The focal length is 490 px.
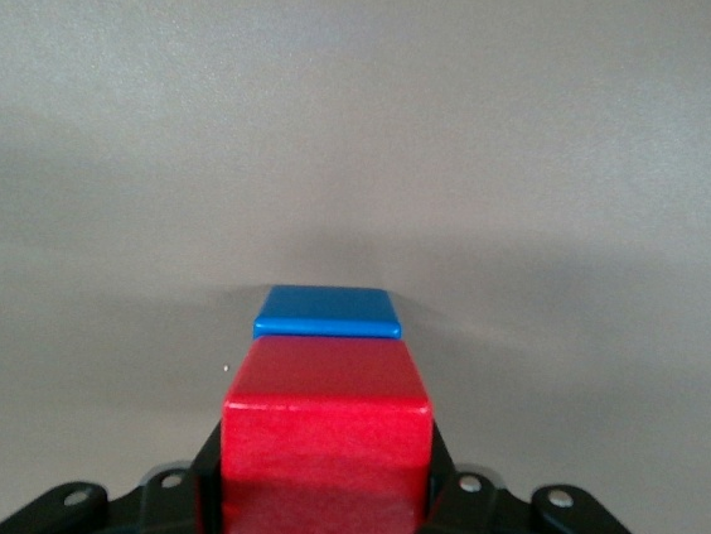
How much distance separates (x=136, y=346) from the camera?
0.211 meters

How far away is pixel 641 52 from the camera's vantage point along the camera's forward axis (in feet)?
0.626

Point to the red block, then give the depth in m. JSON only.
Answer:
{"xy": [328, 445], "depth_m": 0.119}

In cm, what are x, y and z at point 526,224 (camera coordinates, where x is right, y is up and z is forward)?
(7.2, 1.8, 20.4)

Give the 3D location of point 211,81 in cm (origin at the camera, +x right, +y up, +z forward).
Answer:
(-5.6, 7.2, 19.0)

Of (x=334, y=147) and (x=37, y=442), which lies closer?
(x=334, y=147)

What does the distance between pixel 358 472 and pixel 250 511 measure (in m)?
0.028

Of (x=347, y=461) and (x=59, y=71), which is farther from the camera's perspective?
(x=59, y=71)

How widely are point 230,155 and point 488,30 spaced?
113 millimetres

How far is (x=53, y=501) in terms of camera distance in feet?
0.347

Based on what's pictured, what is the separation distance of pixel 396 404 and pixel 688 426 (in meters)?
0.186

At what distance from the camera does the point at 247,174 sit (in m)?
0.197

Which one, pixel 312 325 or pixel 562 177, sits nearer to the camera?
pixel 312 325

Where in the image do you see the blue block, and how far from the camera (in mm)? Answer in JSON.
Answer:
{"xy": [328, 313], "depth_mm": 172}

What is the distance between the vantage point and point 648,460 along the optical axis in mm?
228

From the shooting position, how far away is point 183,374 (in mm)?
214

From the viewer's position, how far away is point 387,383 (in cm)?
12.9

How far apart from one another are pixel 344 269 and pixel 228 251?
4.9 cm

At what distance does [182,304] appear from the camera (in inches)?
8.18
